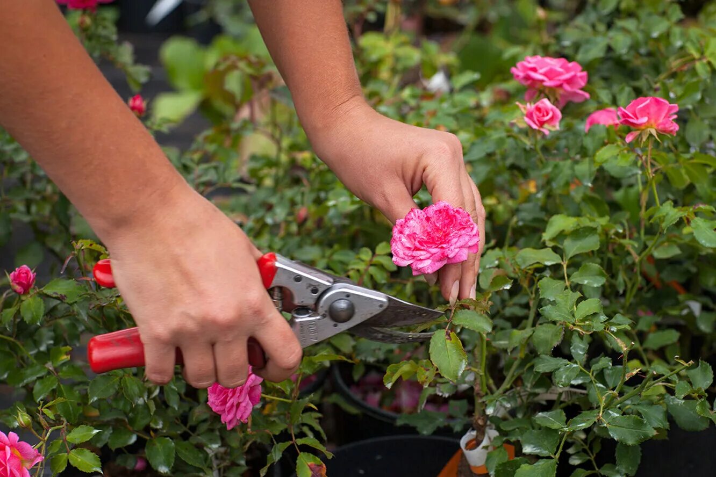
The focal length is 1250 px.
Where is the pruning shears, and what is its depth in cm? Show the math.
Position in the image: (296, 298)
Opposite edges: (90, 341), (442, 312)
Apparent size = √((442 - 90)² + (341 - 312)²) = 353 px
Physical size ≈ 20.8 cm
Distance = focal length × physical size / apparent size = 1250 × 20.8 / 353 = 73.7 cm
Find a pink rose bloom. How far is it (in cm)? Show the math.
Position in the image: (434, 238)
Opposite edges: (390, 248), (477, 226)
Apparent size = √((477 - 390)² + (248 - 226)²) = 90 px
Physical size ≈ 5.1 cm
Distance = focal length × physical size / apparent size = 1250 × 5.1 / 90 = 70.8 cm
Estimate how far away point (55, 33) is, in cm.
61.9
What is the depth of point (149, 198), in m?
0.634
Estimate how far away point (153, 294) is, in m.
0.632
